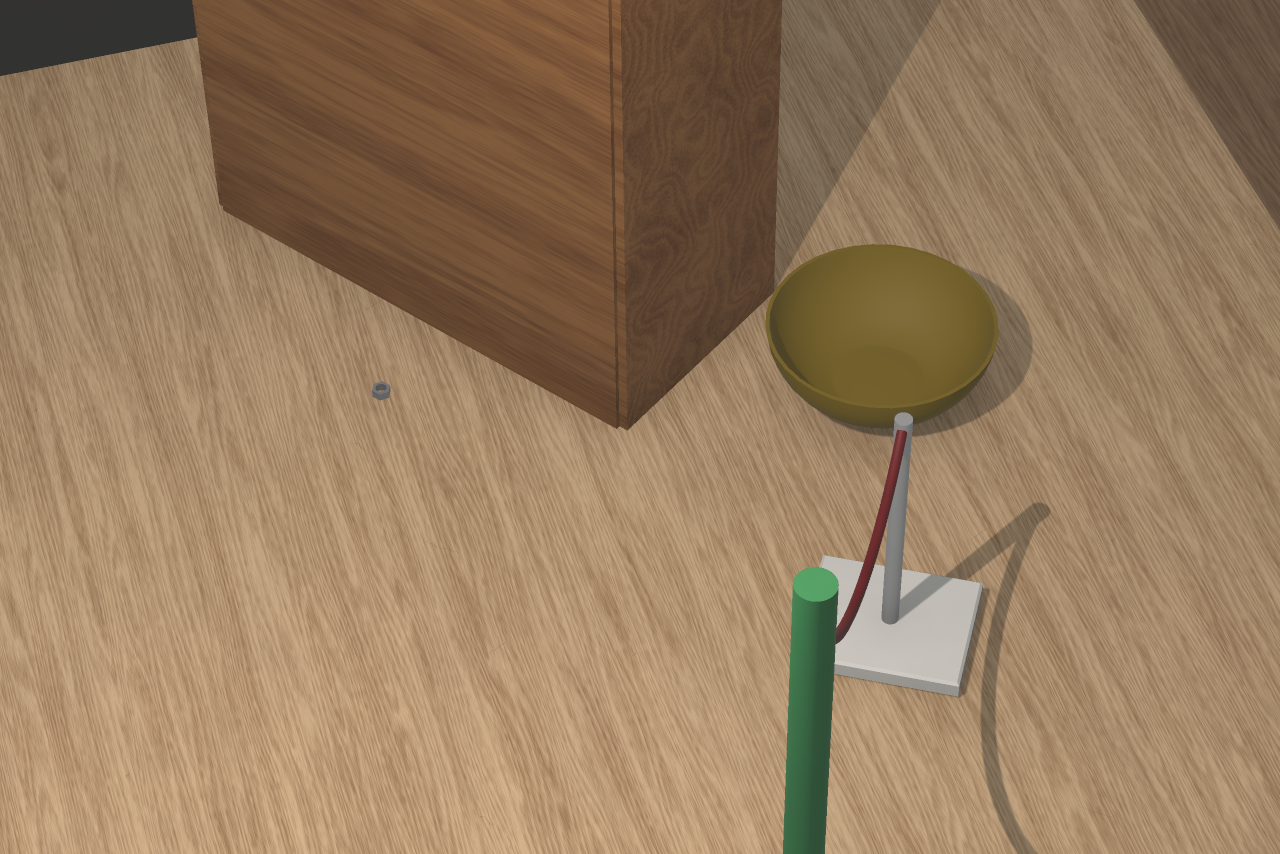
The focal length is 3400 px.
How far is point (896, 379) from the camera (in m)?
2.622
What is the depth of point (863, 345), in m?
2.647
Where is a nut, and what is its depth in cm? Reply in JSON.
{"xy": [381, 387], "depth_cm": 262.2}
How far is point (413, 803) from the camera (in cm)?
234.9
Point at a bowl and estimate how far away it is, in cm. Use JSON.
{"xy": [881, 333], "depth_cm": 265.3}
